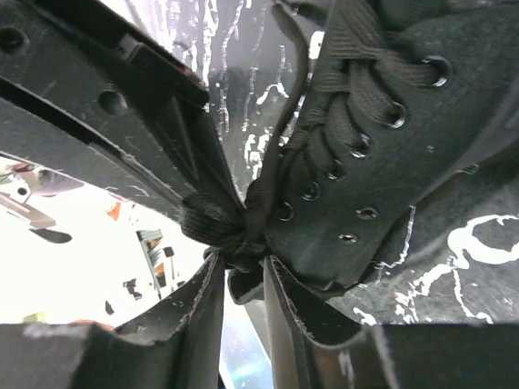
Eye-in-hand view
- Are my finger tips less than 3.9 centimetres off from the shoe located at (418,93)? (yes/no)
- No
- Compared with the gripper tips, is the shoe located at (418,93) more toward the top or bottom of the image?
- Top
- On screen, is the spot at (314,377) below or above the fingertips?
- Below
